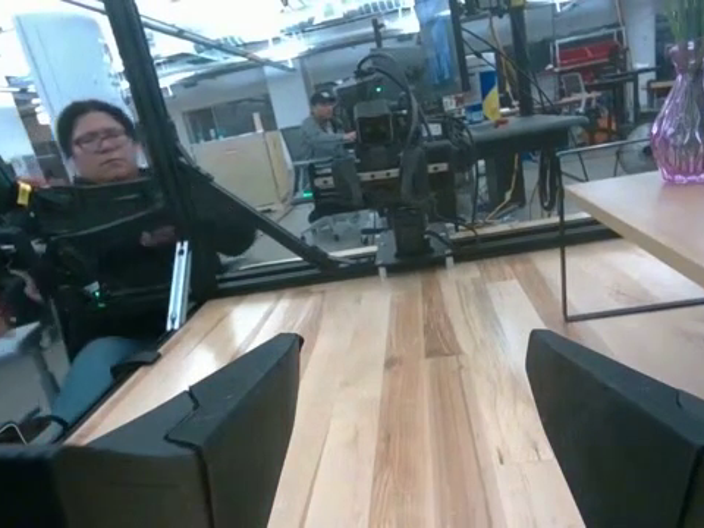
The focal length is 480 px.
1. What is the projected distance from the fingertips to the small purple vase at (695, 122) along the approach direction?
29.7 centimeters
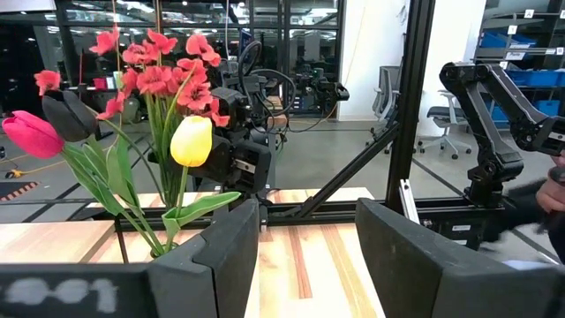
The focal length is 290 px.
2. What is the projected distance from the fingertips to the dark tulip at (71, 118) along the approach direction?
15.9 centimeters
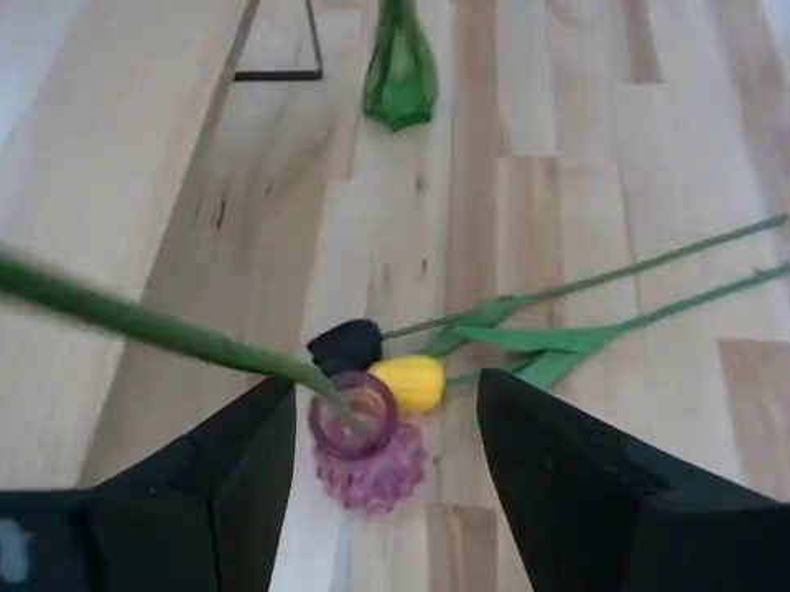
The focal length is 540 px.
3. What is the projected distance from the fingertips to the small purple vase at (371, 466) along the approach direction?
11.8 centimeters
